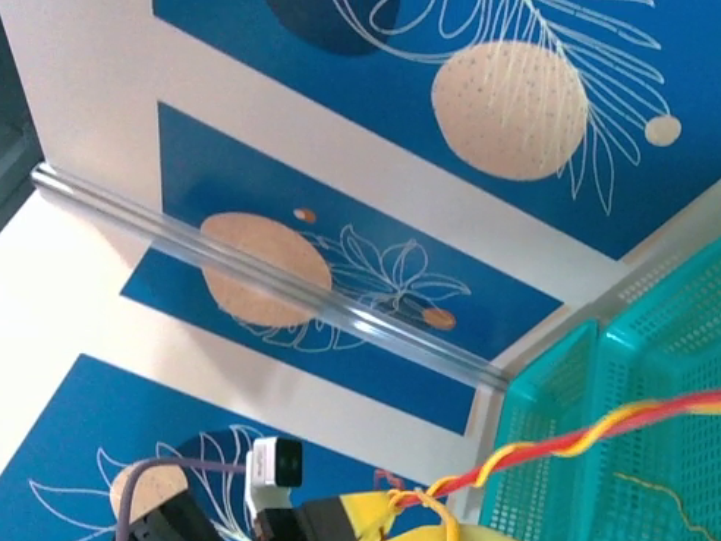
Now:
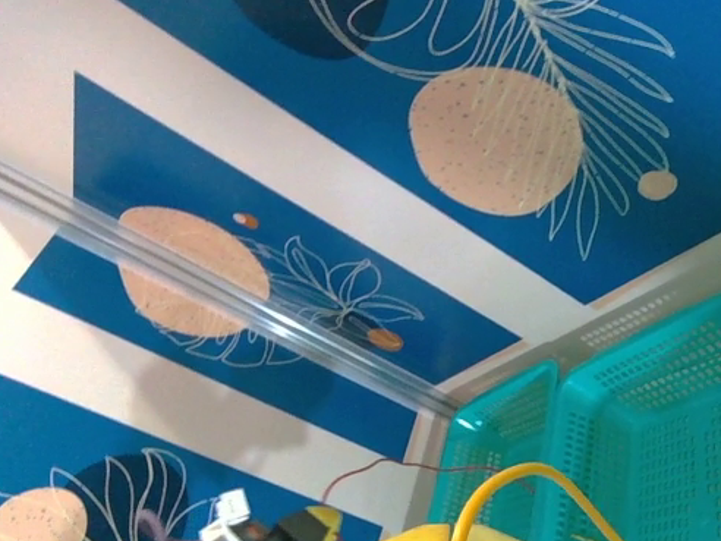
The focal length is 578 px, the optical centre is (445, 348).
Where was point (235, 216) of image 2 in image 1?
[295, 212]
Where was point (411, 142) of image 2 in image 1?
[436, 122]
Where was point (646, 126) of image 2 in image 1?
[642, 75]
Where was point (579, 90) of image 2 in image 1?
[575, 50]
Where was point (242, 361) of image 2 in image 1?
[312, 347]
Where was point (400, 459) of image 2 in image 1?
[462, 432]
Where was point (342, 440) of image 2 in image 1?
[406, 415]
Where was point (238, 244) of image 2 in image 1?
[300, 239]
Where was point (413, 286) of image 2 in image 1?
[457, 261]
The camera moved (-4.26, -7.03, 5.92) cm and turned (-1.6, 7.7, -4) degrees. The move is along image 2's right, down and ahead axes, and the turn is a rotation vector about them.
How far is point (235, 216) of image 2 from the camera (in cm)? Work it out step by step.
In image 1: (295, 212)
Lens distortion: small
With the camera's turn undone = (295, 212) rotated by (1.6, -7.7, 4) degrees = (218, 175)
Disparity in y = 175 − 216 = -41 px
Pixels from centre = 175 − 348 = -173 px
Depth = (focal length × move down − pixels from centre × move ahead) ÷ disparity = (578 × (-7.03) − (-173) × 5.92) ÷ (-41) = (-4063.34 − (-1024.16)) ÷ (-41) = -3039.18 ÷ (-41) = 74.1 cm
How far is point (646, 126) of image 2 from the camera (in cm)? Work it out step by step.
In image 1: (642, 75)
Lens distortion: small
With the camera's turn undone = (642, 75) rotated by (1.6, -7.7, 4) degrees = (579, 77)
Disparity in x = 579 − 646 = -67 px
Pixels from centre = 579 − 445 = 134 px
Depth = (focal length × move right − pixels from centre × move ahead) ÷ disparity = (578 × (-4.26) − 134 × 5.92) ÷ (-67) = (-2462.28 − 793.28) ÷ (-67) = -3255.56 ÷ (-67) = 48.6 cm
